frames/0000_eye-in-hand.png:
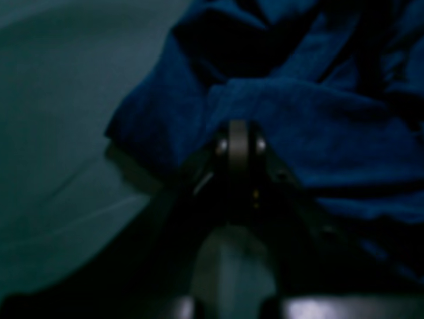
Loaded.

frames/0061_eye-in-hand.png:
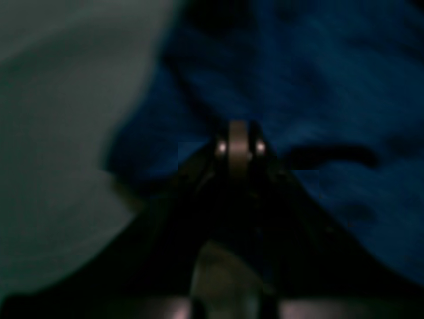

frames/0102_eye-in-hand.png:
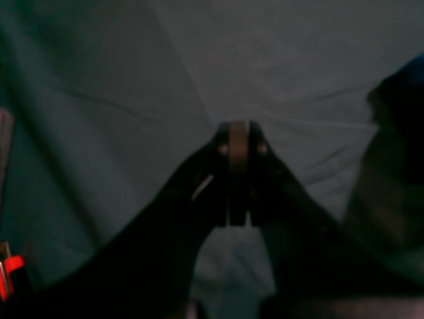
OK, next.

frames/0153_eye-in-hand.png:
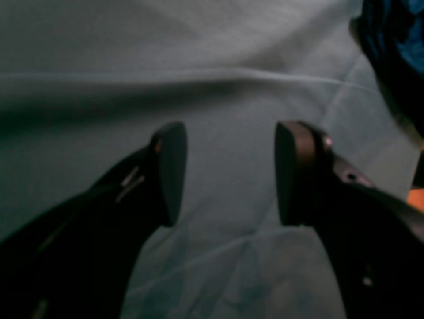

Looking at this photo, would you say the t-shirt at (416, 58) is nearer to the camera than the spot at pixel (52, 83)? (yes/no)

no

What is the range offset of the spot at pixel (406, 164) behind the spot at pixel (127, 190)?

8.4 in

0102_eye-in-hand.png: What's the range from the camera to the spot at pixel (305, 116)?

7.7 in

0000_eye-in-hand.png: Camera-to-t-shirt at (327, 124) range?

5.3 in

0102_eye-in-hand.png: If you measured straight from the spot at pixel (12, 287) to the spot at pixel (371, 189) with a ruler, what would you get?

13.1 in

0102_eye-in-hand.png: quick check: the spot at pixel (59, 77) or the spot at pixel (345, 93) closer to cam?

the spot at pixel (345, 93)

